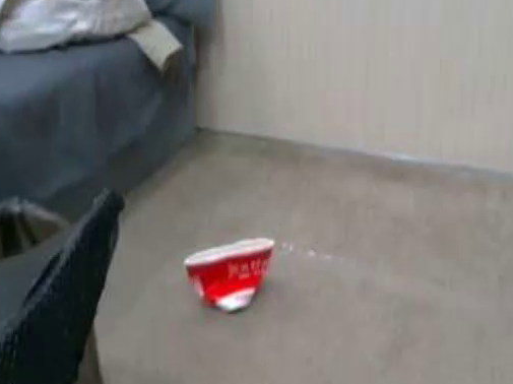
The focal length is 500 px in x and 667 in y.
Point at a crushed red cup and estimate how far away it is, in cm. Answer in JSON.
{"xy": [228, 272], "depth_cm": 88.6}
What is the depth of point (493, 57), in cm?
117.0
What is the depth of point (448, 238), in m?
1.040
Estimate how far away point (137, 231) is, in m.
1.093
